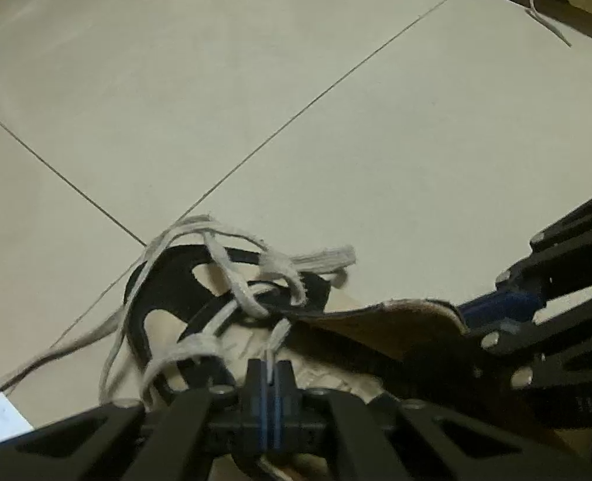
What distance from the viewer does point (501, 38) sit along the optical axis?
17.19 inches

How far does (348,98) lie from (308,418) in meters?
0.311

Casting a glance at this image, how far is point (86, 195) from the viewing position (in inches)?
12.36

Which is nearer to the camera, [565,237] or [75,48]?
[565,237]

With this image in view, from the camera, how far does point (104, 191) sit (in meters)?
0.315

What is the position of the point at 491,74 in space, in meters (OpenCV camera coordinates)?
(0.199, -0.170, 0.390)

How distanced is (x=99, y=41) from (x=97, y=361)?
411mm

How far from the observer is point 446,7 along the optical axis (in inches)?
18.80

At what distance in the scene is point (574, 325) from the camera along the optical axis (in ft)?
0.349

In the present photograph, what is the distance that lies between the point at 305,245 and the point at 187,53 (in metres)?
0.277

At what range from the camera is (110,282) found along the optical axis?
0.268 metres

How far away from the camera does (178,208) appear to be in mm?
301

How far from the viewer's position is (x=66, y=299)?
262 mm

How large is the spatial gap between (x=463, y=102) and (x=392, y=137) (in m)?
0.090

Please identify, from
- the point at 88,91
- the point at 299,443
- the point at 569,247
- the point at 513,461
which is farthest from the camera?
the point at 88,91

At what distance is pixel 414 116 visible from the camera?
0.349 m

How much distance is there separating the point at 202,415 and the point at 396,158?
0.269 m

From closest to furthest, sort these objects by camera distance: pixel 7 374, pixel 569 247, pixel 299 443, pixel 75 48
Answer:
pixel 299 443, pixel 569 247, pixel 7 374, pixel 75 48

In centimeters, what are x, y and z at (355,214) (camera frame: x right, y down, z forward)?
(4.0, -1.8, 29.2)

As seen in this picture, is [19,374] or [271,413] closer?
[271,413]

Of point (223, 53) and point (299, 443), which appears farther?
point (223, 53)

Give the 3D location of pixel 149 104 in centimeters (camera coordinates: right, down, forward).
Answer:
(-13.4, -12.7, 37.5)

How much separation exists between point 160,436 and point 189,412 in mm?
15
